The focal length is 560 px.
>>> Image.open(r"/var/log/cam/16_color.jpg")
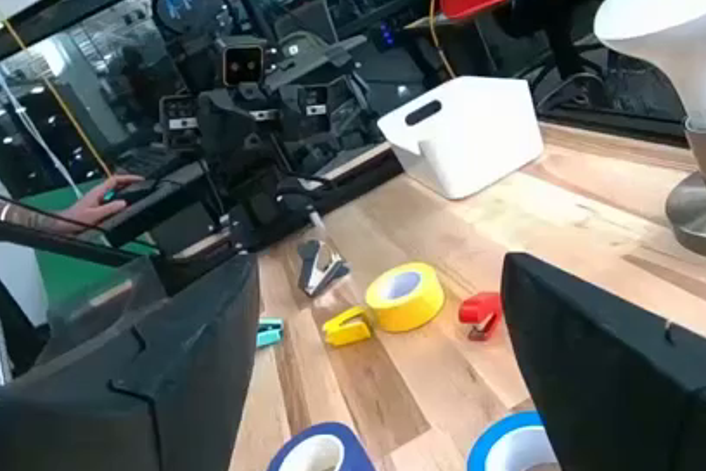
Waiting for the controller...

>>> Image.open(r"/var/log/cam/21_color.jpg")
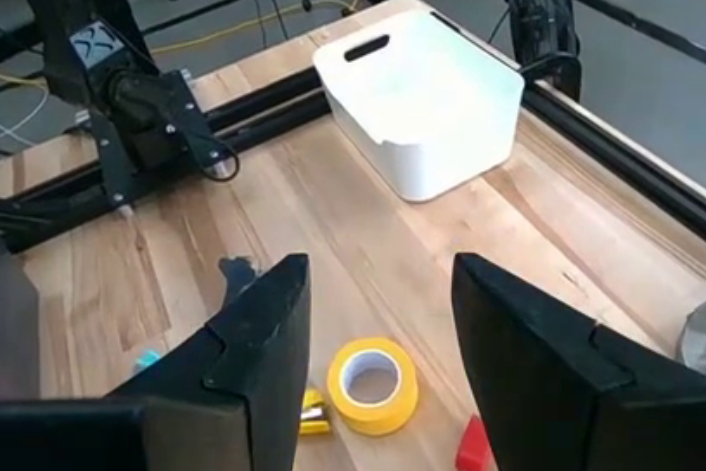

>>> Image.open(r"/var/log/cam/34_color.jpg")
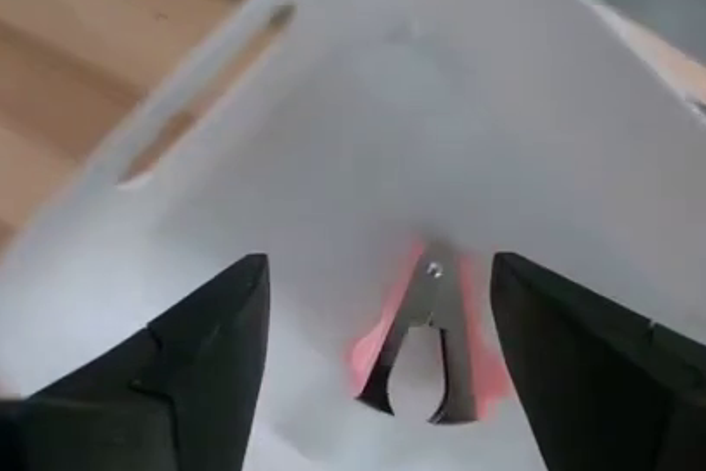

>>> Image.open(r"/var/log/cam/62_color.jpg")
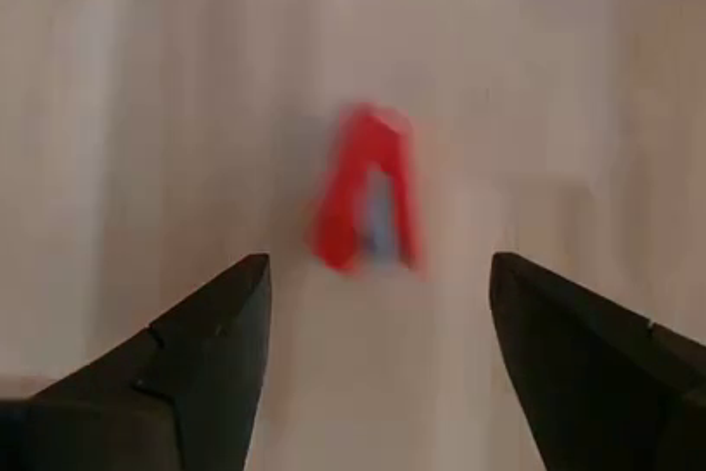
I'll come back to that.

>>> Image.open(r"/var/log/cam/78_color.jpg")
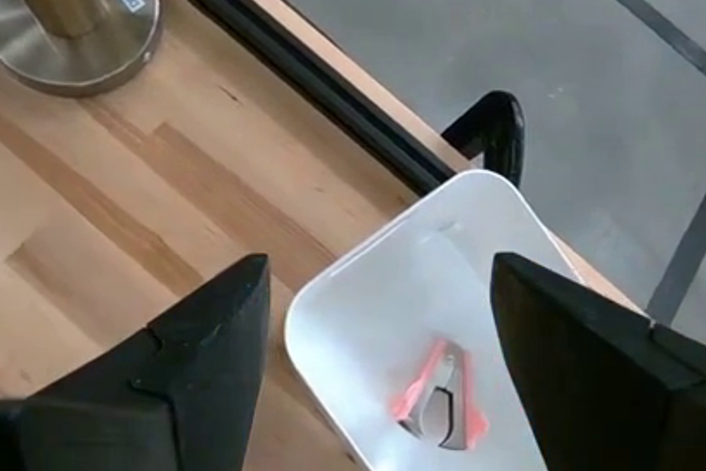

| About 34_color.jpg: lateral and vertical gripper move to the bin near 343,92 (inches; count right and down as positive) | (-0.3, -0.7) |
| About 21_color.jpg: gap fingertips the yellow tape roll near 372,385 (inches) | 12.4 |
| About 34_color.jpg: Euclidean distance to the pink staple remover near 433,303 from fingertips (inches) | 3.3 |
